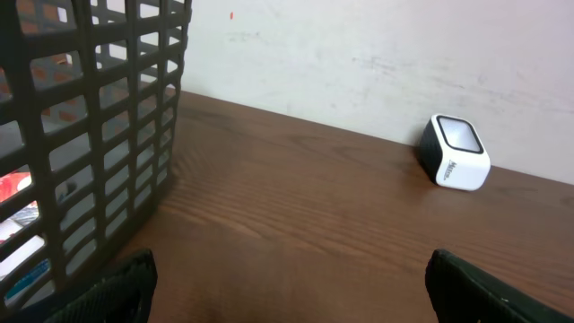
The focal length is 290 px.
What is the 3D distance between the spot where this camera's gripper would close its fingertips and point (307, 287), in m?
0.205

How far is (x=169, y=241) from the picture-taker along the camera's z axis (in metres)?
0.291

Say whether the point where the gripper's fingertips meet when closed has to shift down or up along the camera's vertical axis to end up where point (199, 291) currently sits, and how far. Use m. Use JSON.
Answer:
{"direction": "down", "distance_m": 0.080}

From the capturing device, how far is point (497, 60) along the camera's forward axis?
510mm

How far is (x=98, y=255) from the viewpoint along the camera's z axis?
0.748 feet

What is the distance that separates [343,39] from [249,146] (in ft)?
0.873

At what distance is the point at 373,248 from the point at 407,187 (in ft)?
0.553

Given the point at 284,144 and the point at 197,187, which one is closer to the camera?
the point at 197,187

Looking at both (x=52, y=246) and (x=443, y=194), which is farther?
(x=443, y=194)

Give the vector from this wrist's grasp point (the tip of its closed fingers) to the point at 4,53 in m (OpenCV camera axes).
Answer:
(-0.100, -0.072, 0.007)

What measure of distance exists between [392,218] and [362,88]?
284 millimetres

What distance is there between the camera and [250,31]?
1.816ft

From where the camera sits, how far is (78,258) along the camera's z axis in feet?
0.671

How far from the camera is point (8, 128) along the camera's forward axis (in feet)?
1.077

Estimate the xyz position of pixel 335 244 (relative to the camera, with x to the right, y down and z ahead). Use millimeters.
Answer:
(53, 94, 333)

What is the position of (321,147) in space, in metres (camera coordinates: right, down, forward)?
(0.058, -0.026, 0.522)

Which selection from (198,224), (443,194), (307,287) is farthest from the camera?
(443,194)

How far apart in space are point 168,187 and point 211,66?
0.332 m

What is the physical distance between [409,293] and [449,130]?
325 mm

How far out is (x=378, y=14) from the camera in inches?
19.92

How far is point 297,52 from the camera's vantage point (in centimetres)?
56.0

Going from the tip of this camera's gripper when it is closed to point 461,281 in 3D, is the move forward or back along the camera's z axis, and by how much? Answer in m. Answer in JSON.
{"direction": "back", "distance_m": 0.019}

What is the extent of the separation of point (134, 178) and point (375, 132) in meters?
0.488

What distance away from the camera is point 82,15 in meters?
0.128

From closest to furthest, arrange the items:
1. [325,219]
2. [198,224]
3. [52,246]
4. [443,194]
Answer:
1. [52,246]
2. [198,224]
3. [325,219]
4. [443,194]

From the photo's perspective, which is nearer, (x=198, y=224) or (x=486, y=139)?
(x=198, y=224)

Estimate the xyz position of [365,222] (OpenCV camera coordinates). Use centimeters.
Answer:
(9.8, 7.7, 37.7)
